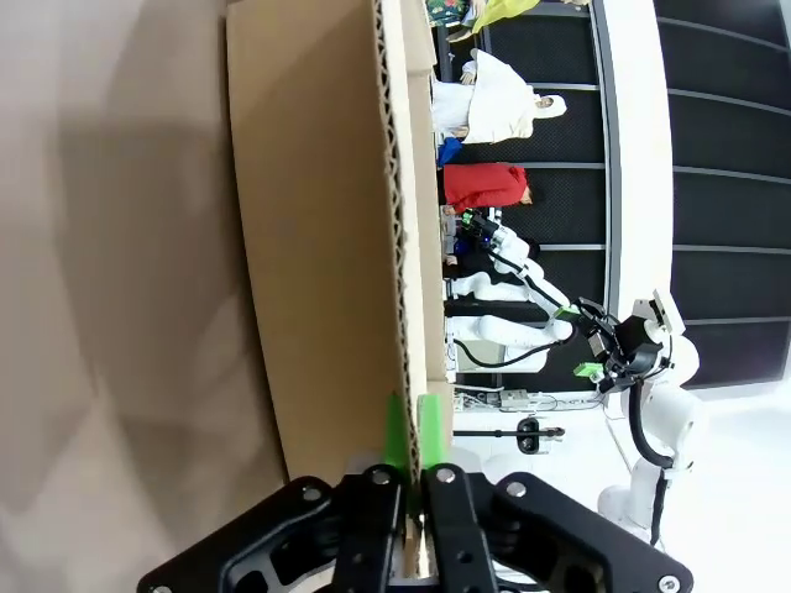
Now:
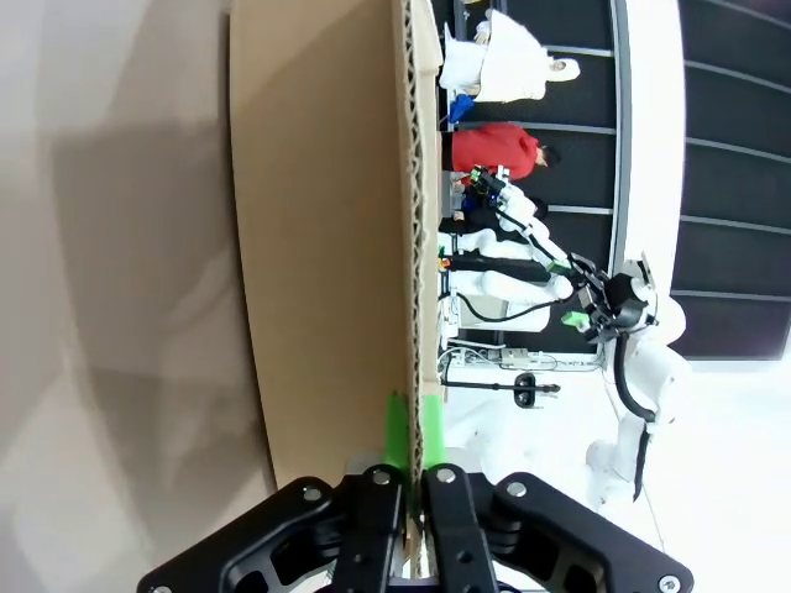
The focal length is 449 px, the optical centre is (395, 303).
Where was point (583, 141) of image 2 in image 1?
[572, 177]
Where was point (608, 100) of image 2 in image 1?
[596, 134]
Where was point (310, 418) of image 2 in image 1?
hidden
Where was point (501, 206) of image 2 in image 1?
[494, 249]
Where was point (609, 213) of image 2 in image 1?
[602, 248]
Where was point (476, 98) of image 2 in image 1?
[464, 140]
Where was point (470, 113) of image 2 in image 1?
[458, 155]
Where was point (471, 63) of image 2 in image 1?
[458, 104]
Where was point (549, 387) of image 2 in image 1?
[553, 431]
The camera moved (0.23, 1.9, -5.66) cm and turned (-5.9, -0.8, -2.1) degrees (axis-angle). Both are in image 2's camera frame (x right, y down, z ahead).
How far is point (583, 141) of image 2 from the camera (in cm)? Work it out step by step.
In image 1: (572, 177)
Lens distortion: too large to triangulate
Depth by eye ≈ 411.1 cm
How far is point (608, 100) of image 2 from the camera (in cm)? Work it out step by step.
In image 1: (596, 134)
Lens distortion: too large to triangulate
Depth by eye ≈ 389.5 cm
